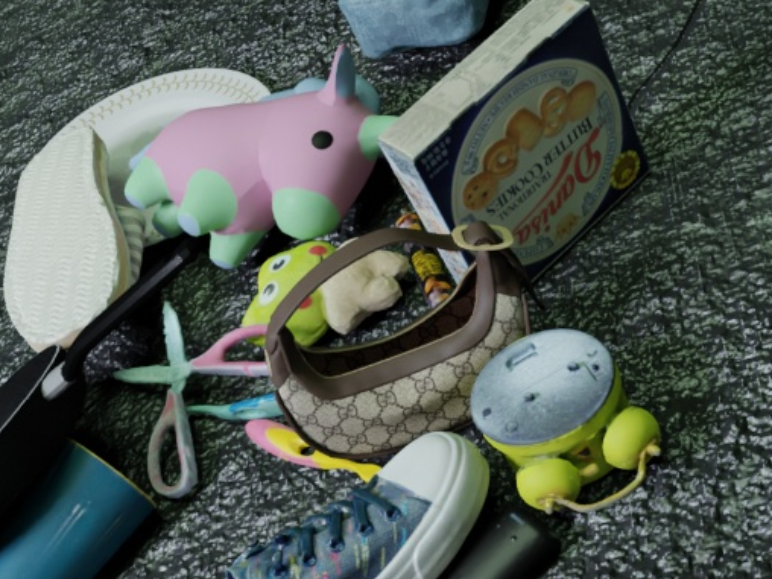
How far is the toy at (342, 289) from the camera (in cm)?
96.4
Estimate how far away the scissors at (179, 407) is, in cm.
96.9
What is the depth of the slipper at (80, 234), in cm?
110.4
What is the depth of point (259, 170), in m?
0.986
